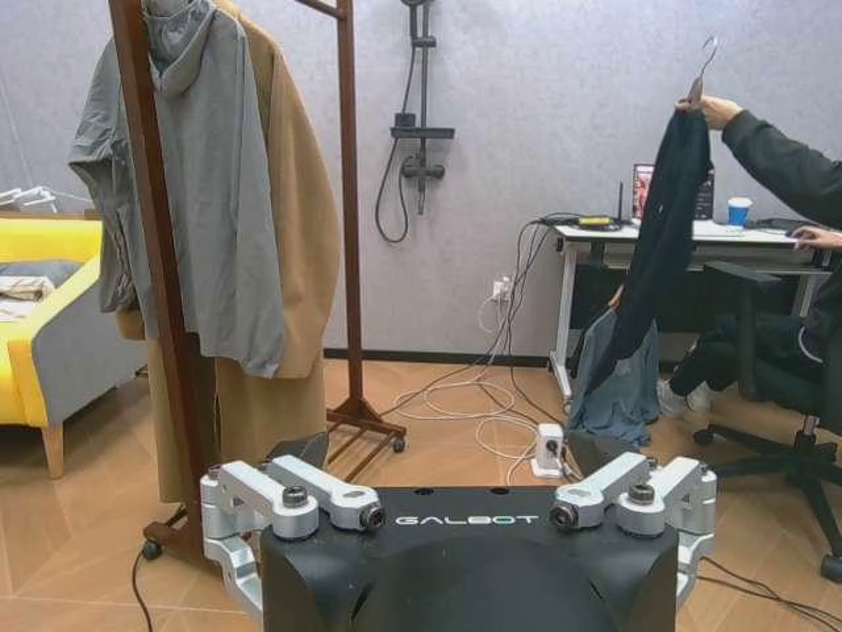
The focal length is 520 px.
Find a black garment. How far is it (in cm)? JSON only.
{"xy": [682, 165], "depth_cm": 123.3}
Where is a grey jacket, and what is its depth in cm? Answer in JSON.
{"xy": [621, 407], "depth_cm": 192.3}
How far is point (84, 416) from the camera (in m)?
2.04
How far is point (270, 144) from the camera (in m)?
0.95
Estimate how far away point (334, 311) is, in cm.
252.1
